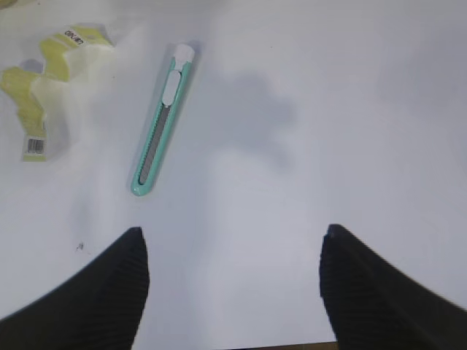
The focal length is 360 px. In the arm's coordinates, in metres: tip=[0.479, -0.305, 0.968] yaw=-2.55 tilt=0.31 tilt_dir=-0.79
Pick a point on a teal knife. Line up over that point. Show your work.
Teal knife: pixel (162, 131)
Spot straight below the gripper: (240, 167)
Offset right in the image ≈ -0.062 m
Offset up in the image ≈ 0.030 m
Image right, in the arm's axes = (cos(yaw), sin(yaw)) = (cos(-2.55), sin(-2.55)) = (-0.830, -0.558)
Image up, in the arm's axes = (-sin(yaw), cos(yaw)) = (0.558, -0.830)
Move = offset right × image right + offset up × image up = -0.062 × (-0.830, -0.558) + 0.030 × (0.558, -0.830) = (0.068, 0.010) m
Goal = tip + move = (0.479, -0.305) + (0.068, 0.010) = (0.547, -0.295) m
Length of the move = √(0.068² + 0.010²) = 0.069 m
Already lined up (within 0.02 m)? 0.069 ≥ 0.02, so no
